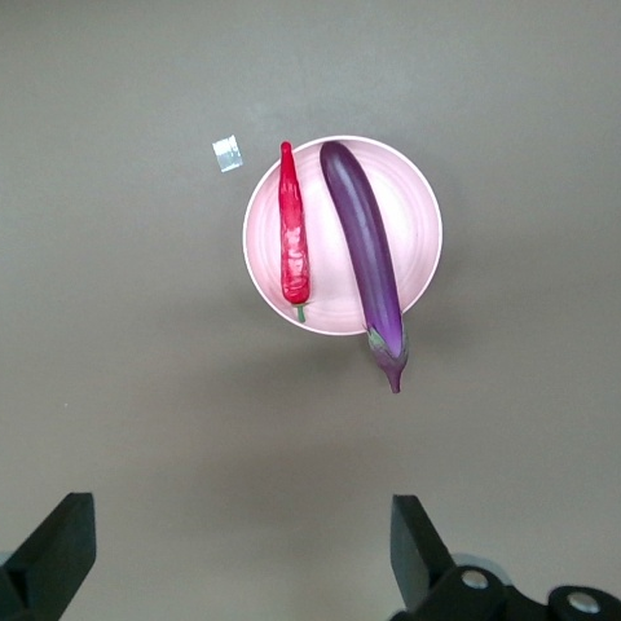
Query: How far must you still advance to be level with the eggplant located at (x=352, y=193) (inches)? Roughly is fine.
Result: 12in.
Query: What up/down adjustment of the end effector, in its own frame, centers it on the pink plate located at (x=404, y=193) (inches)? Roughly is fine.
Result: Up by 6in.
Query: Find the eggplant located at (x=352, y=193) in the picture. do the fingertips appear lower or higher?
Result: Lower.
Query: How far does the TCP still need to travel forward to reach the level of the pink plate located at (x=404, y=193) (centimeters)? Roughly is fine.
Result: 35cm.
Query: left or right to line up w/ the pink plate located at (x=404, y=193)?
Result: Right.
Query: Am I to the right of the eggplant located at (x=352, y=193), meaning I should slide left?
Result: No.
